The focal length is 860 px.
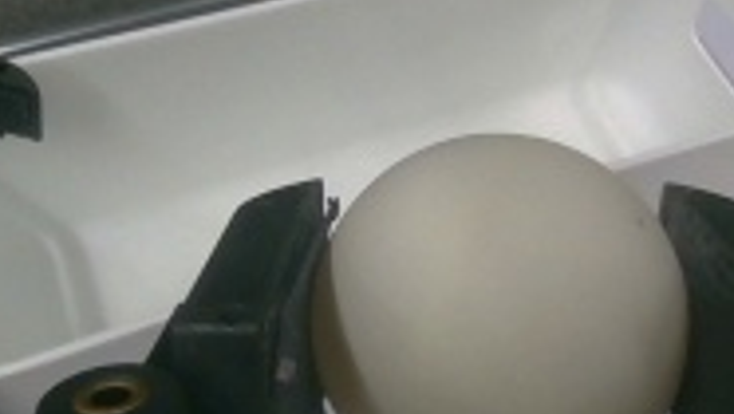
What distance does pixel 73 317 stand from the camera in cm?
31.7

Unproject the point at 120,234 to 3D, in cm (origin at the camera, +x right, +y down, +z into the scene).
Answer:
(-9.4, 1.1, 33.5)

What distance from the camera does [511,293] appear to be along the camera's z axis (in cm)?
8.2

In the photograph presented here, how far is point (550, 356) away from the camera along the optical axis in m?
0.080

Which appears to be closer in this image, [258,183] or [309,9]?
[309,9]

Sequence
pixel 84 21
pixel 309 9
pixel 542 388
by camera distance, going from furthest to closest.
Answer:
1. pixel 84 21
2. pixel 309 9
3. pixel 542 388

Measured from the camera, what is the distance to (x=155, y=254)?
0.335 meters

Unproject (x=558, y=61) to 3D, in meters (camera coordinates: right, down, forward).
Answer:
(0.081, -0.062, 0.360)

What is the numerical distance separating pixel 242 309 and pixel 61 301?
10.33 inches

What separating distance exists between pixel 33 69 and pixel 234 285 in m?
0.205

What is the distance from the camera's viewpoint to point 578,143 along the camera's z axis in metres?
0.367

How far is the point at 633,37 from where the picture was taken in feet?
1.148

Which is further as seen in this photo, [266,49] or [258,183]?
[258,183]

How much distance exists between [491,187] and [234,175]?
0.260 m

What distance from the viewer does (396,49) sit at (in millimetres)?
314

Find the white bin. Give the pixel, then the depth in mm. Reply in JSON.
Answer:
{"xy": [400, 69], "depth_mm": 323}

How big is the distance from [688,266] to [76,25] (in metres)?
1.318

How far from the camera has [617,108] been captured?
0.370 m
